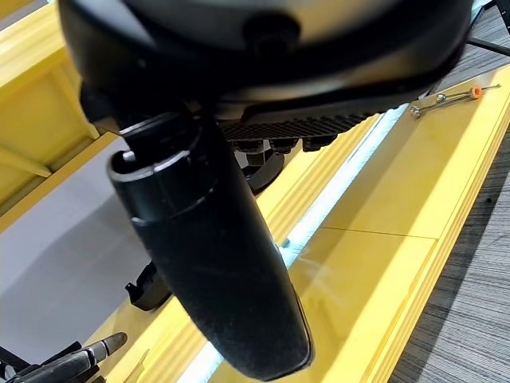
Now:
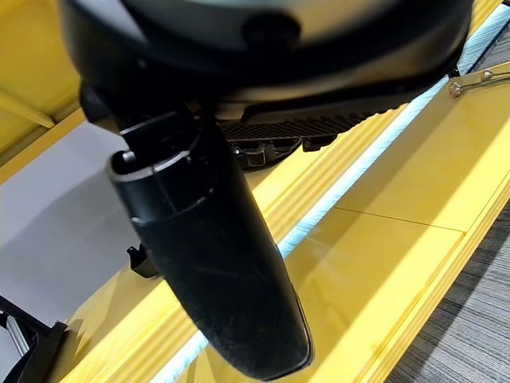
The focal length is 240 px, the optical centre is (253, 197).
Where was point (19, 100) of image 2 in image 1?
[21, 155]
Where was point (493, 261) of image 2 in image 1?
[471, 263]
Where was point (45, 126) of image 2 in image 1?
[42, 176]
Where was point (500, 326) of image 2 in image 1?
[486, 325]
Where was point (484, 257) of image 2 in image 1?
[463, 261]
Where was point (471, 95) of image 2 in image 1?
[430, 115]
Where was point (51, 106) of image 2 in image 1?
[48, 157]
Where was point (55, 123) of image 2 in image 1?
[52, 172]
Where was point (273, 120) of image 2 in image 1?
on the gripper
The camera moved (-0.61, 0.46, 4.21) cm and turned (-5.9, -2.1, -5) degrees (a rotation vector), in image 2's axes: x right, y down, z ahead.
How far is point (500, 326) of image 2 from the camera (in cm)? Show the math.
Same point in image 1: (486, 325)
Lens distortion: too large to triangulate
Depth ≈ 47.8 cm
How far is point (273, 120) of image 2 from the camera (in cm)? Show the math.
Same point in image 1: it moves with the camera, so can't triangulate
Depth ≈ 6.1 cm
